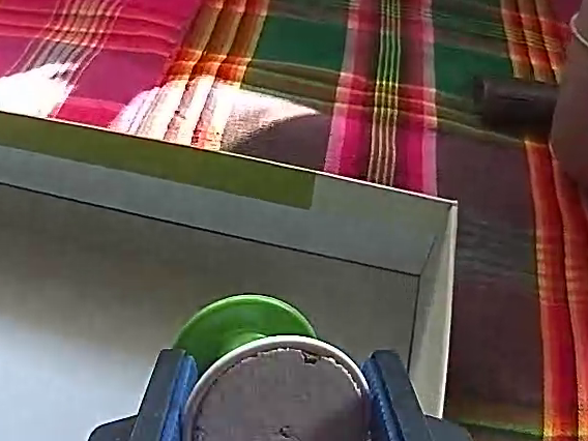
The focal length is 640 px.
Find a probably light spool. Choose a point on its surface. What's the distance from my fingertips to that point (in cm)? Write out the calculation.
Where the fingertips would meet: at (278, 385), depth ≈ 12.9 cm
Probably light spool: at (278, 405), depth ≈ 10.3 cm
Ahead = object depth - fingertip depth = 10.3 - 12.9 = -2.6 cm
Right of the fingertips ≈ 0.0 cm
Down from the fingertips ≈ -0.4 cm
Total distance = sqrt(ahead^2 + right^2 + down^2) = sqrt((-2.6)^2 + 0.0^2 + (-0.4)^2) = 2.6 cm
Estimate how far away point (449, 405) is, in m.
0.16
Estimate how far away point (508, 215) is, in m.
0.21
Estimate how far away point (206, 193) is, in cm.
17.9
